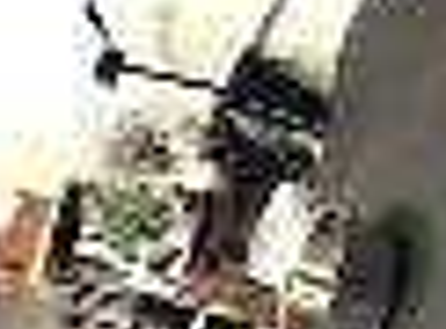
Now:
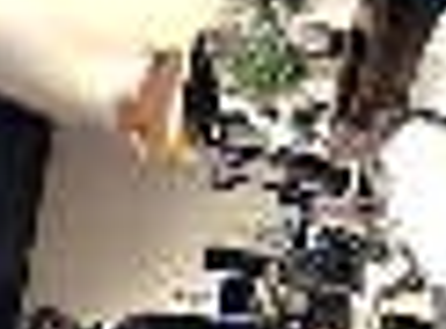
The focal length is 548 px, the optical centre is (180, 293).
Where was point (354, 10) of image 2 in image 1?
[209, 175]
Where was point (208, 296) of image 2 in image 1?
out of view
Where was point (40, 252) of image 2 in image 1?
out of view
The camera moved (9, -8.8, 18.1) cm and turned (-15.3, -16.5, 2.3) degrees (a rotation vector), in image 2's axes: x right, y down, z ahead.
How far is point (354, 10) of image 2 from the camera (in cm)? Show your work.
Same point in image 1: (209, 175)
Lens distortion: too large to triangulate
Estimated depth: about 143.3 cm
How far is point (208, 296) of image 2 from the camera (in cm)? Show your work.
Same point in image 1: out of view, so can't triangulate
Estimated depth: about 670.7 cm
